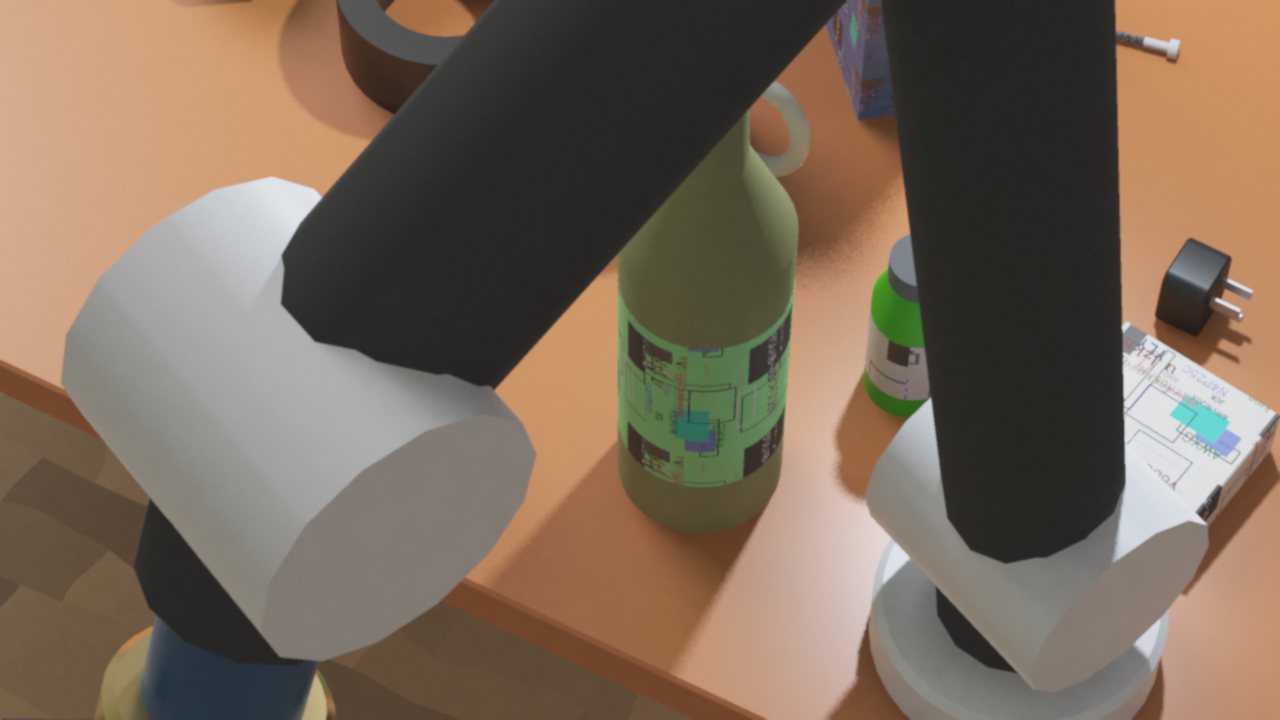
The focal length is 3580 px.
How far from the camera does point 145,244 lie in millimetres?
1059

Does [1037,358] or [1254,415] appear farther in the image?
[1254,415]

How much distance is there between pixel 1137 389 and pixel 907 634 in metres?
0.173

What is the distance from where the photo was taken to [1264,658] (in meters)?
1.601

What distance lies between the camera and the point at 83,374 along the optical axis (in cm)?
107.2

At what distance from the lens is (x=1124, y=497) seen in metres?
1.473

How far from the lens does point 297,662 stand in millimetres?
1104

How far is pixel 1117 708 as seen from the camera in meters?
1.552

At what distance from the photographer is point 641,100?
3.335 ft

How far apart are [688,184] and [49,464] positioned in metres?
1.143

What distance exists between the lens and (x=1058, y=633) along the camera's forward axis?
4.827ft

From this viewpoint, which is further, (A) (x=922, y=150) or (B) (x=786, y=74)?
(B) (x=786, y=74)

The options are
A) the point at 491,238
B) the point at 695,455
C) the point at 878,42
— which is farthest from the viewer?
the point at 878,42

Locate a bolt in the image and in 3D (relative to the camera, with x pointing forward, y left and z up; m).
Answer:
(1151, 43), at (1.789, -0.256, 0.158)

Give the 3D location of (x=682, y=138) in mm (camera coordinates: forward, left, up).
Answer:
(1029, -12, 64)

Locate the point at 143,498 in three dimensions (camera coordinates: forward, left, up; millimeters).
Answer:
(2488, 345, -96)

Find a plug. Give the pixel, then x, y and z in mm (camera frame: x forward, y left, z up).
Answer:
[1197,288], at (1669, -260, 33)

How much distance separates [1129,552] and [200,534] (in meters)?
0.526

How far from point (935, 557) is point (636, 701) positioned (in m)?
0.917
